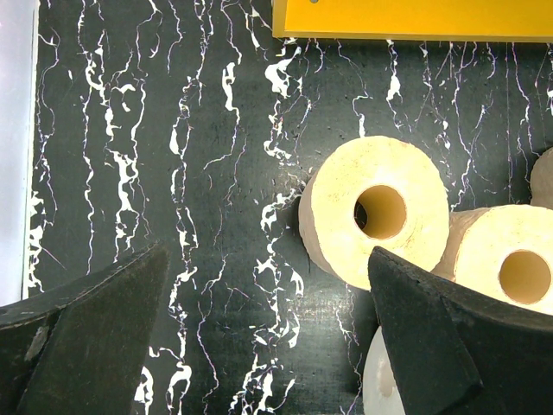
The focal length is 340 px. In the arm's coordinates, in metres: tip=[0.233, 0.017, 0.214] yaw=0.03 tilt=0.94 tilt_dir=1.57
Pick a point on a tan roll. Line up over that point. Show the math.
Tan roll: pixel (383, 173)
Spot straight below the gripper: (259, 240)
Offset right in the picture ≈ 0.089 m
Offset up in the picture ≈ 0.052 m
Picture right, in the arm's axes = (cos(yaw), sin(yaw)) = (cos(0.03), sin(0.03)) = (1.000, 0.030)
Picture up, in the arm's axes = (-sin(yaw), cos(yaw)) = (-0.030, 1.000)
Move = offset right × picture right + offset up × picture up = 0.089 × (1.000, 0.030) + 0.052 × (-0.030, 1.000) = (0.087, 0.055) m
Goal = tip + move = (0.233, 0.017) + (0.087, 0.055) = (0.320, 0.072) m
Distance to move = √(0.087² + 0.055²) = 0.103 m
Lined up before moving (within 0.02 m)? 0.103 ≥ 0.02, so no
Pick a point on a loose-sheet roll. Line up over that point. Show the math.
Loose-sheet roll: pixel (498, 254)
Spot straight below the gripper: (259, 240)
Offset right in the picture ≈ 0.176 m
Offset up in the picture ≈ -0.006 m
Picture right, in the arm's axes = (cos(yaw), sin(yaw)) = (cos(0.03), sin(0.03)) = (1.000, 0.030)
Picture up, in the arm's axes = (-sin(yaw), cos(yaw)) = (-0.030, 1.000)
Move = offset right × picture right + offset up × picture up = 0.176 × (1.000, 0.030) + (-0.006) × (-0.030, 1.000) = (0.176, -0.001) m
Goal = tip + move = (0.233, 0.017) + (0.176, -0.001) = (0.409, 0.016) m
Distance to move = √(0.176² + (-0.001)²) = 0.176 m
Lined up before moving (within 0.02 m)? 0.176 ≥ 0.02, so no
